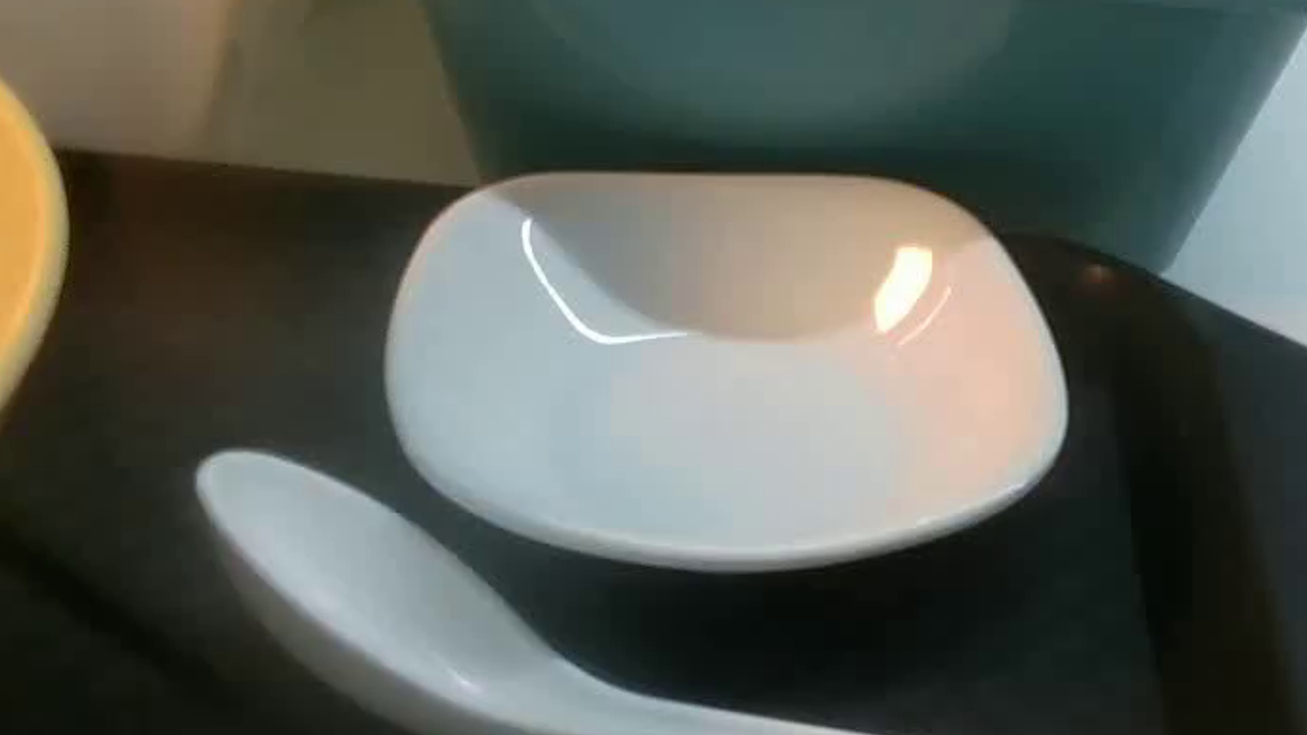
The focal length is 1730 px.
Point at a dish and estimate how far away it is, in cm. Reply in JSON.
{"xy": [724, 368], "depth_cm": 35.4}
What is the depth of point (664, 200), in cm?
36.8
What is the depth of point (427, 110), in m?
0.41
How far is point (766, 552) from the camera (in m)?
0.28
